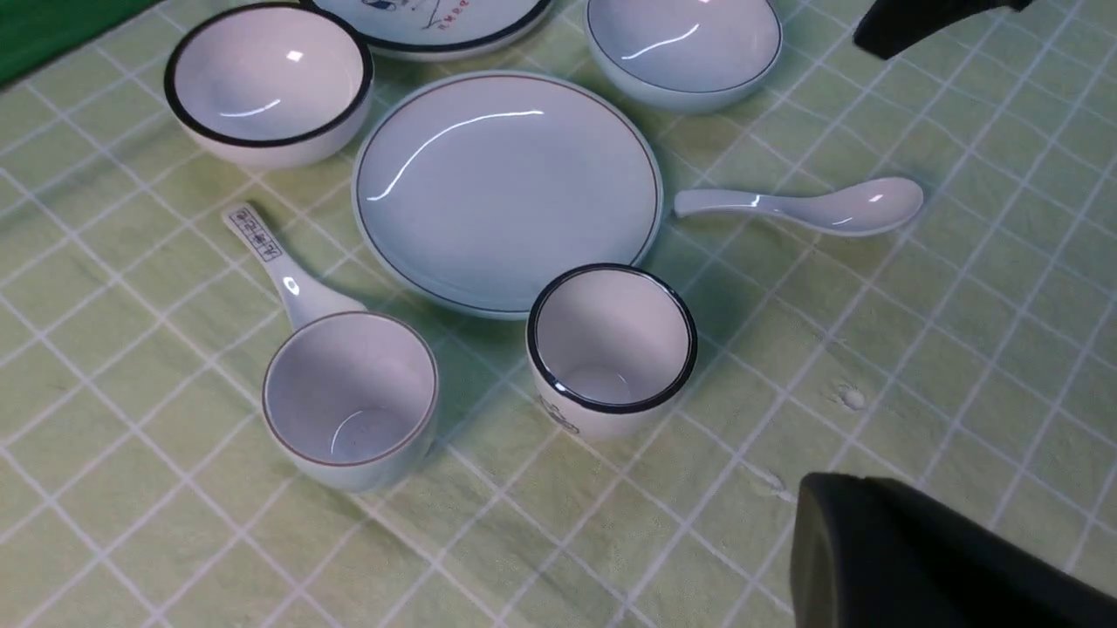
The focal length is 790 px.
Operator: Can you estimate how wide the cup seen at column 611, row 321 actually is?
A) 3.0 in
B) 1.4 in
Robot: A) 3.0 in
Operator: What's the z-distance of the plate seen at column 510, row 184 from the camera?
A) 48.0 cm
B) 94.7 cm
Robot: A) 48.0 cm
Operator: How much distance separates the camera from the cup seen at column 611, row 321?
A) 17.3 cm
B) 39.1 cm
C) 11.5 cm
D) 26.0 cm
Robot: B) 39.1 cm
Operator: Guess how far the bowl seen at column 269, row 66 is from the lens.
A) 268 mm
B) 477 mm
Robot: B) 477 mm
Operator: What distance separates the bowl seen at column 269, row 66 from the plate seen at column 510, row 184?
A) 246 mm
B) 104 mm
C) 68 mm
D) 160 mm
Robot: D) 160 mm
